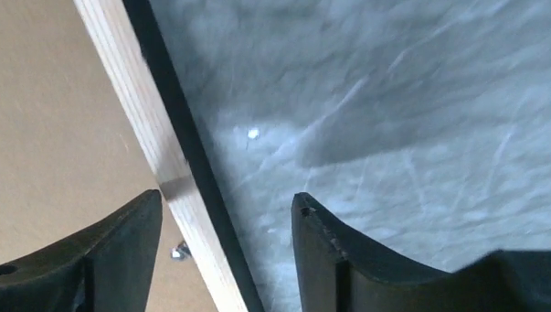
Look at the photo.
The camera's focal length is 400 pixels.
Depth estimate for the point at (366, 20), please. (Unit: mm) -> 132
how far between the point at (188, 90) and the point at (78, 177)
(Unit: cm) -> 7.1
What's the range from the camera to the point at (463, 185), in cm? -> 16.8
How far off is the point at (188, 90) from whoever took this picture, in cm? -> 14.8
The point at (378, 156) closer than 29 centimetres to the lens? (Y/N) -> Y.
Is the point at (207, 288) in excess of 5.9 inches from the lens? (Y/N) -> Y.
